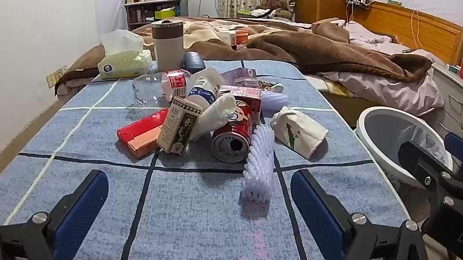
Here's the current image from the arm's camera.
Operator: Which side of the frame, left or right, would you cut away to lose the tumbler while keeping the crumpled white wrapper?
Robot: left
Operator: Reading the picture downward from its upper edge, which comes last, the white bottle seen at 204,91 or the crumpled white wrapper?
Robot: the crumpled white wrapper
